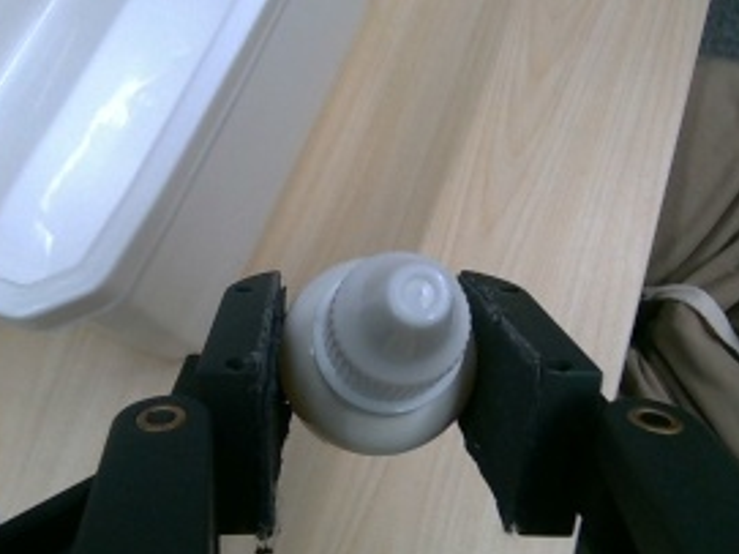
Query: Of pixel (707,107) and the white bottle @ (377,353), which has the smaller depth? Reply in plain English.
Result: Between pixel (707,107) and the white bottle @ (377,353), the one more in the foreground is the white bottle @ (377,353).
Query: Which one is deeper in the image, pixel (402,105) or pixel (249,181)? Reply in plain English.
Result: Checking pixel (249,181) against pixel (402,105), the farther from the camera turns out to be pixel (402,105).
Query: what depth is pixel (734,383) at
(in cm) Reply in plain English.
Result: Pixel (734,383) is at a depth of 33.2 centimetres.
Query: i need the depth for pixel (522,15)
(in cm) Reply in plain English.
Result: Seen from the camera, pixel (522,15) lies at a depth of 30.3 centimetres.
